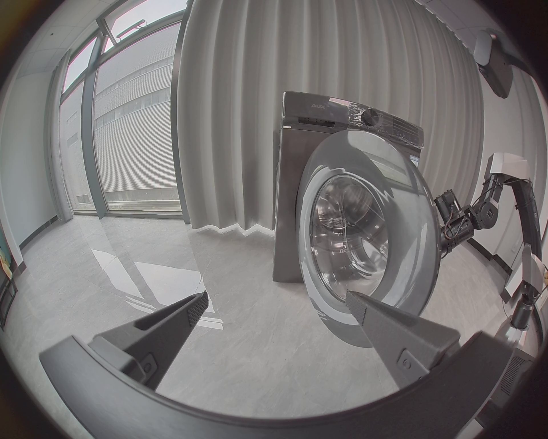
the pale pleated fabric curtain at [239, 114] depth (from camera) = 821 mm
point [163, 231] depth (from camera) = 1151 mm
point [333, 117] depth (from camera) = 401 mm
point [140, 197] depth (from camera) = 1278 mm
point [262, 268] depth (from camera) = 868 mm
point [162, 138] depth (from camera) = 974 mm
